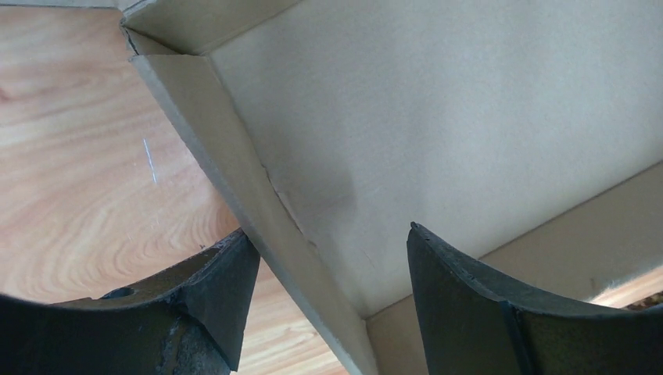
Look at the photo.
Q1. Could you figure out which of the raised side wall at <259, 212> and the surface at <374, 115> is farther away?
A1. The surface at <374, 115>

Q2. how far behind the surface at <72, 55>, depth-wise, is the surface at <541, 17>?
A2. Roughly 27 millimetres

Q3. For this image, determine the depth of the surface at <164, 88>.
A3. Roughly 98 millimetres

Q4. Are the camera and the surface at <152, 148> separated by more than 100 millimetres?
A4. Yep

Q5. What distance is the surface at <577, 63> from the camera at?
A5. Roughly 191 millimetres

